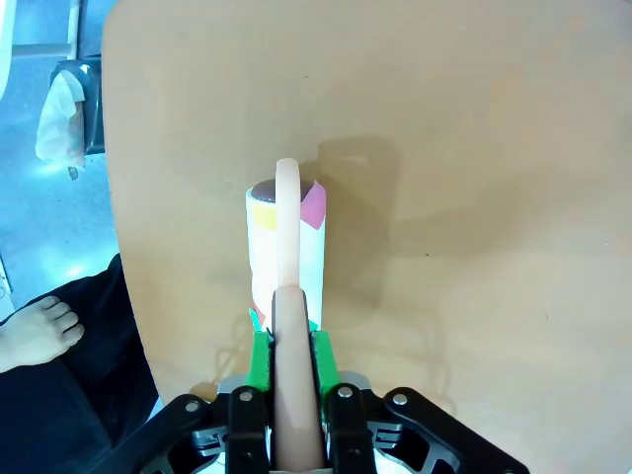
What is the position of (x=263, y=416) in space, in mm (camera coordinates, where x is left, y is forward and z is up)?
(14, 89, -47)

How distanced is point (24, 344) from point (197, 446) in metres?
0.416

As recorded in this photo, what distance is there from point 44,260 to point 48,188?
0.393m

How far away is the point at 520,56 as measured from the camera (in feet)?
0.503

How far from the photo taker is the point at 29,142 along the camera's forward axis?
106.5 centimetres

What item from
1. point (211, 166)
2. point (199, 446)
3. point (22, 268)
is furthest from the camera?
point (22, 268)

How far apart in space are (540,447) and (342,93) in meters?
0.349

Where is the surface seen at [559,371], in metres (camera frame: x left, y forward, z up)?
(-0.189, 0.221, -0.099)

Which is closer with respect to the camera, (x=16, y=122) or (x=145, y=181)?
(x=145, y=181)

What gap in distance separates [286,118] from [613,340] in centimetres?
28.5

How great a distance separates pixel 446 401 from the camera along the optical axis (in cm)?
26.8

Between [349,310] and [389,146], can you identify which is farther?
[349,310]

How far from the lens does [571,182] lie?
0.561ft

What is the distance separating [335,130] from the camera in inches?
8.24

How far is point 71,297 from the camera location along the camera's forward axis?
1.457ft

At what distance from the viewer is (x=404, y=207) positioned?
0.217m

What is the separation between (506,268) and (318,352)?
15.0cm

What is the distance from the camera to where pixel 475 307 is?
0.227 meters

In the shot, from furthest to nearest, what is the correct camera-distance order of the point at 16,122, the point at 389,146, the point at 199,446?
1. the point at 16,122
2. the point at 389,146
3. the point at 199,446

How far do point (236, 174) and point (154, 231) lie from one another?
0.107 metres

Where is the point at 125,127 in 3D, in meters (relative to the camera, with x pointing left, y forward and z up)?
(0.159, 0.260, 0.097)

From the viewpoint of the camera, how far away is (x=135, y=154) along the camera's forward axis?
0.876 feet
